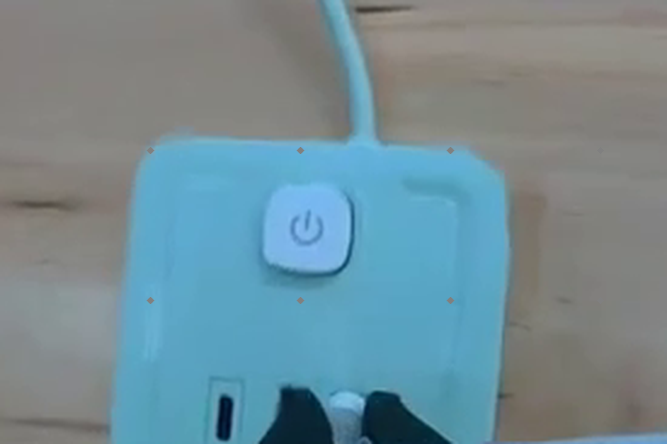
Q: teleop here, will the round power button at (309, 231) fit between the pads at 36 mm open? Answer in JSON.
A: {"value": true}
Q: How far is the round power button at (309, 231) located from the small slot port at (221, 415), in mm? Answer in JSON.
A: {"value_mm": 35}
